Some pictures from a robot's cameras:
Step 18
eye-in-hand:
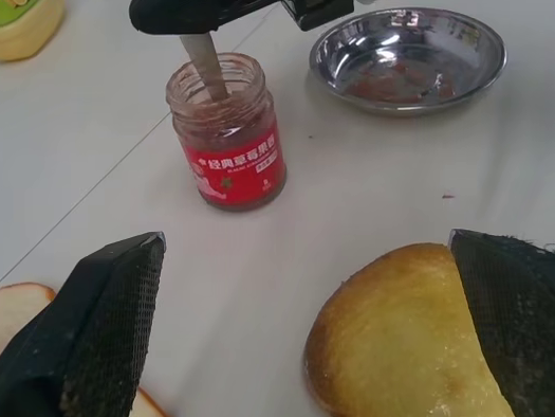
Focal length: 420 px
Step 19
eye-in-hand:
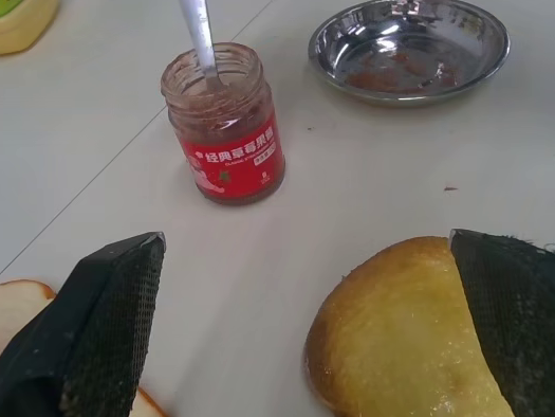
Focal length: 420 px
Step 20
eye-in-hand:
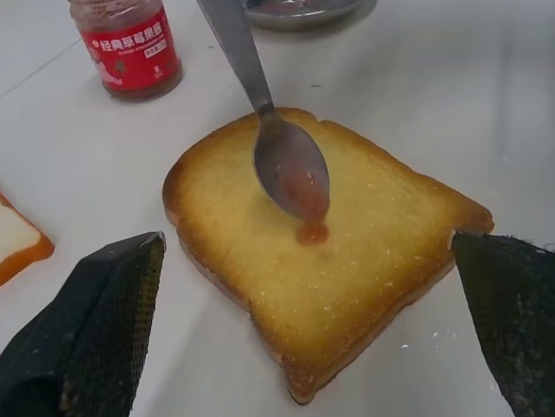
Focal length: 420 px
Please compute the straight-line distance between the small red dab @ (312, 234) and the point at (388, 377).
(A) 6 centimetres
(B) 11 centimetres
(A) 6 centimetres
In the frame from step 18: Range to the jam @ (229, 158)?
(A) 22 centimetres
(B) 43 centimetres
(A) 22 centimetres
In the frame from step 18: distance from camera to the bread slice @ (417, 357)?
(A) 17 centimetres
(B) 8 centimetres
(A) 17 centimetres
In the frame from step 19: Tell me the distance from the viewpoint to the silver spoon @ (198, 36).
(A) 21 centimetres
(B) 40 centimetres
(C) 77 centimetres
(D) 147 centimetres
(A) 21 centimetres
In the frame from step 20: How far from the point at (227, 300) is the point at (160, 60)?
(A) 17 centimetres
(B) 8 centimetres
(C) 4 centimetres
(A) 17 centimetres
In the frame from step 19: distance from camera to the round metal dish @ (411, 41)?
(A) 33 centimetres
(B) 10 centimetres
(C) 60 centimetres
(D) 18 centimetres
(A) 33 centimetres
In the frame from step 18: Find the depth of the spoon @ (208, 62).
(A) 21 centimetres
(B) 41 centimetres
(A) 21 centimetres
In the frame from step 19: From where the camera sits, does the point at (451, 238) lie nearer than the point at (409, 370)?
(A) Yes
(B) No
(A) Yes
